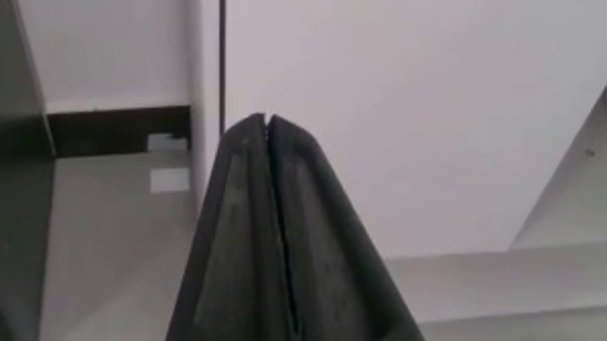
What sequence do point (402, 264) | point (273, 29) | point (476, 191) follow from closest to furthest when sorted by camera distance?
point (273, 29), point (476, 191), point (402, 264)

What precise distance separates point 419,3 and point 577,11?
93 millimetres

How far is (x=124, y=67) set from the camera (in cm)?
71.0

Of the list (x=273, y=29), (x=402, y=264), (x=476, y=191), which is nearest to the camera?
(x=273, y=29)

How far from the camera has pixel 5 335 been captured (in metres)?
0.599

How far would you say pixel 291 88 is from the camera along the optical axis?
407 millimetres

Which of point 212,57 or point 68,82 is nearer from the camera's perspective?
point 212,57

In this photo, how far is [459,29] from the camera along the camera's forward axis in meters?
0.391

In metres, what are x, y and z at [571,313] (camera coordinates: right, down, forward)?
(0.272, 0.147, 0.722)

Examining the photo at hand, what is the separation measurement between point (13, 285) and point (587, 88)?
0.474 metres

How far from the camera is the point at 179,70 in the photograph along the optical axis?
2.382ft

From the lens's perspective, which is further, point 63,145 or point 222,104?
point 63,145

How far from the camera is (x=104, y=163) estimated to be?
0.781 metres

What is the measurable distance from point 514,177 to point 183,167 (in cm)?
41.1

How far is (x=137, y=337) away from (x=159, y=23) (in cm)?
32.2

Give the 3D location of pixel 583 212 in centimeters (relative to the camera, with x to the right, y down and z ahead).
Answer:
(24.4, 3.7, 62.2)

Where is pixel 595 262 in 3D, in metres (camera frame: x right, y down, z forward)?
(0.293, 0.094, 0.716)

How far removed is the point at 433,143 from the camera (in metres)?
0.464

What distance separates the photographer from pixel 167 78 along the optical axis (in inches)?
28.78

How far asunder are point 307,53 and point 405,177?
0.143 meters

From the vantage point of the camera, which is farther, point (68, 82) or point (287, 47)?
point (68, 82)

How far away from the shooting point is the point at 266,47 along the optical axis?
38.1 cm

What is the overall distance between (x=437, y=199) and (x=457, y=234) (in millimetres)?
56
